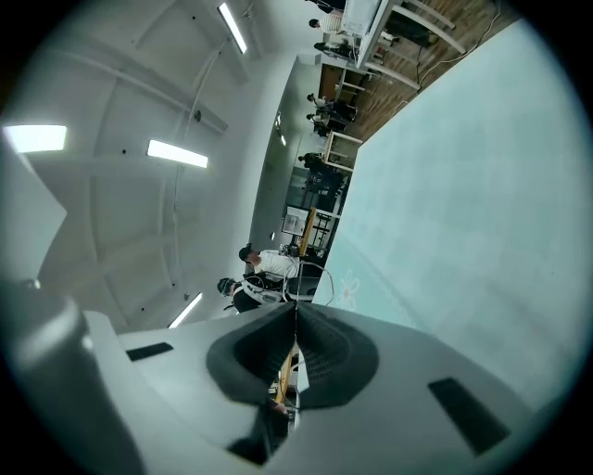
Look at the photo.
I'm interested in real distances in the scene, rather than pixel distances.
So how far is point (207, 152) from point (211, 297)? Use a full sentence.
Point (207, 152) and point (211, 297) are 442 cm apart.
What's the z-distance of point (211, 297) from the camera? Use a full sentence.
The z-distance from the camera to point (211, 297) is 415 cm.
From the camera, how far is point (221, 151)? Use a full sentence.
The camera sees point (221, 151) at a depth of 296 cm.
